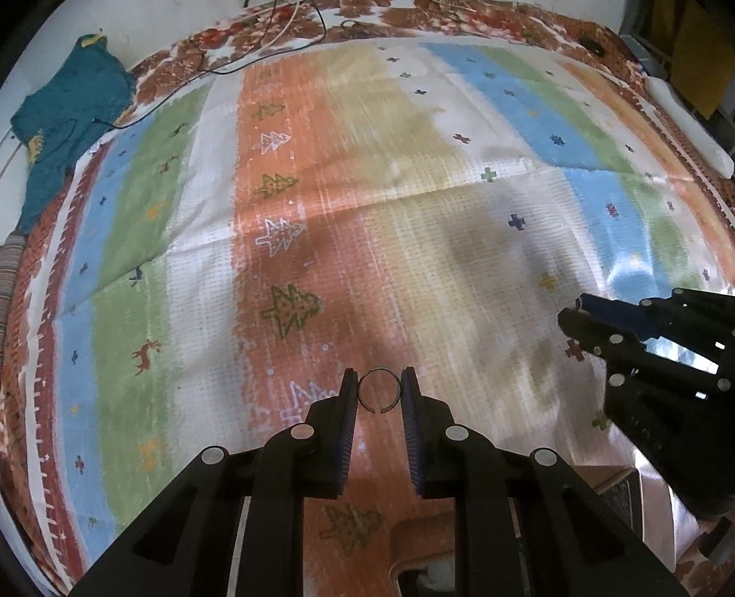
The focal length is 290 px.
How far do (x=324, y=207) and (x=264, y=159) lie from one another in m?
0.099

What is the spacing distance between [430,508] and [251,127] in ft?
1.308

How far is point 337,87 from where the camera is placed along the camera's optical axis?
1.005ft

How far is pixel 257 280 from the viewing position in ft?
0.670

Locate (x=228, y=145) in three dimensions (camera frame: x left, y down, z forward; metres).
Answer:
(0.159, -0.175, 0.273)

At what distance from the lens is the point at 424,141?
0.256 meters

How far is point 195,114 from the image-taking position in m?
0.311

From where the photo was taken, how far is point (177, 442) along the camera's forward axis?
15.7 cm

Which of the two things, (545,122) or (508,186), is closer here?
(508,186)

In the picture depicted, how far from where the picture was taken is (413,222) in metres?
0.220

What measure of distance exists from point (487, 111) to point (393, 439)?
0.359m

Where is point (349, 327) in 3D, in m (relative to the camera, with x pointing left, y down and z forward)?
(0.012, 0.019, 0.191)

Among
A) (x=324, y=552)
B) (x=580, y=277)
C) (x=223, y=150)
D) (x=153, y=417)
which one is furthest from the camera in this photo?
(x=223, y=150)

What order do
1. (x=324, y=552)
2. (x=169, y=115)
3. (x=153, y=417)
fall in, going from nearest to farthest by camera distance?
1. (x=324, y=552)
2. (x=153, y=417)
3. (x=169, y=115)

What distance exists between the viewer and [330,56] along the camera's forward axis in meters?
0.353

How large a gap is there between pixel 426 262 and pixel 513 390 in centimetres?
10.9

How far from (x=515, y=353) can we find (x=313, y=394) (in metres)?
0.136

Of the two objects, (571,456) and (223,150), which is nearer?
(571,456)

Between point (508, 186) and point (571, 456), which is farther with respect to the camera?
point (508, 186)

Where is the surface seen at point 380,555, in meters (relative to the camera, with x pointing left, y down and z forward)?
(-0.006, 0.158, 0.128)

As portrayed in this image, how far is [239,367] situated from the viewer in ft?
0.583

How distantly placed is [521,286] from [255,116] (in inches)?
13.57

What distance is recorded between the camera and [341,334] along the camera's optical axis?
0.619ft
